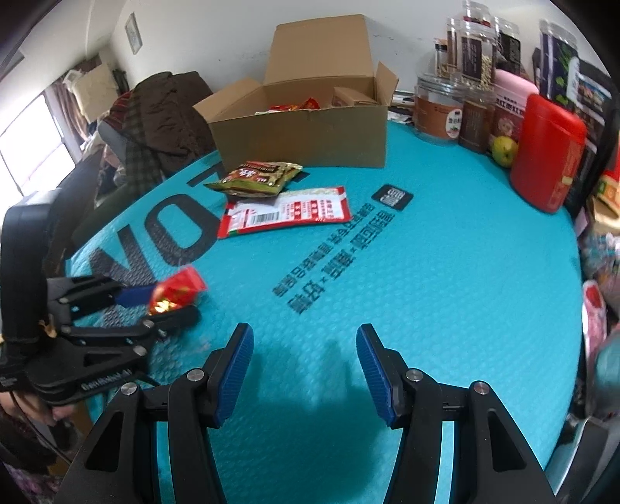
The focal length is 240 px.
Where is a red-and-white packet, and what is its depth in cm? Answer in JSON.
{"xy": [326, 203], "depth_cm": 23.9}
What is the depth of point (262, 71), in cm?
65.6
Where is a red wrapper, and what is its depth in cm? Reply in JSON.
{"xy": [177, 291], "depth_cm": 16.4}
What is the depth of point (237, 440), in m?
0.123
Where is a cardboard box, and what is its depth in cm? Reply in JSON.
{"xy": [300, 135], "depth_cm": 26.1}
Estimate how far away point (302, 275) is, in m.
0.199
